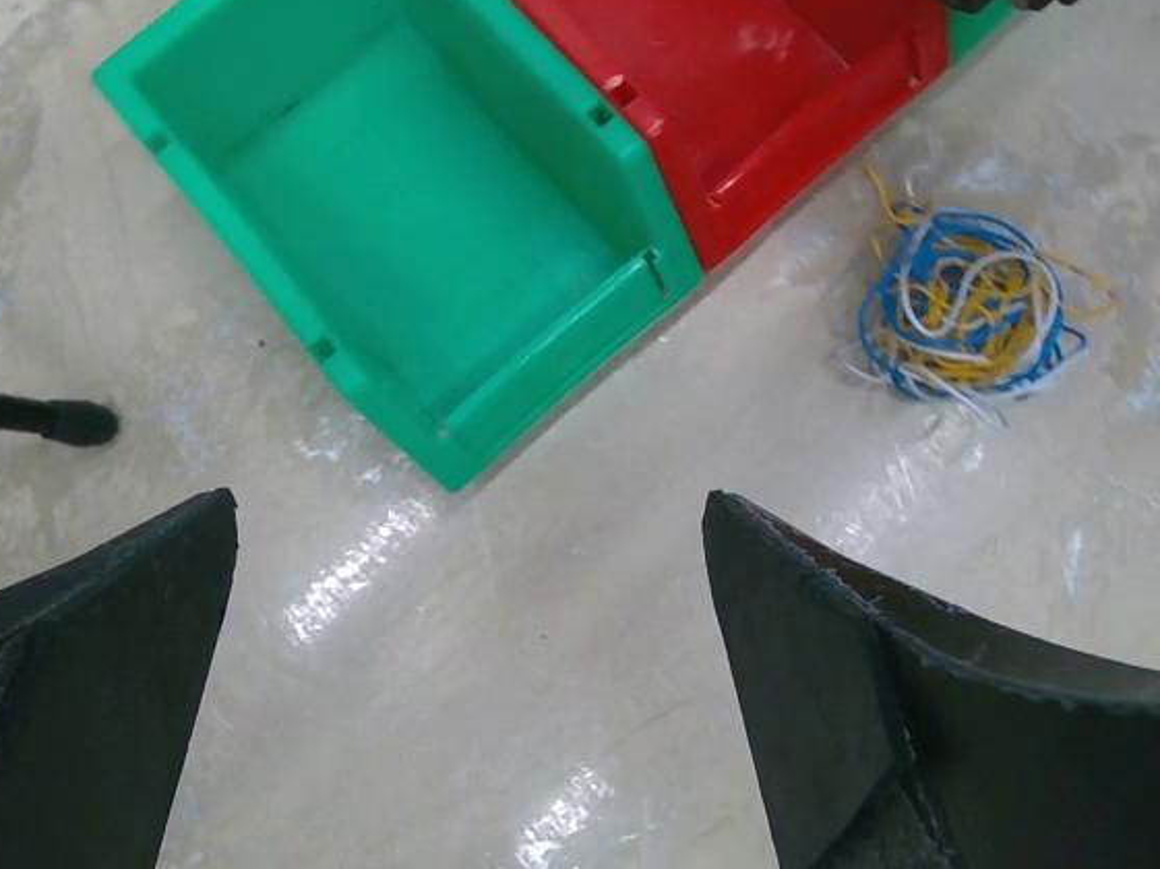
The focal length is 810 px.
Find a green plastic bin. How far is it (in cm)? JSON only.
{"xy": [453, 222], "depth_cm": 32.6}
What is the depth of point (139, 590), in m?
0.108
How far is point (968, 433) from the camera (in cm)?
30.6
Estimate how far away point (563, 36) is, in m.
0.254
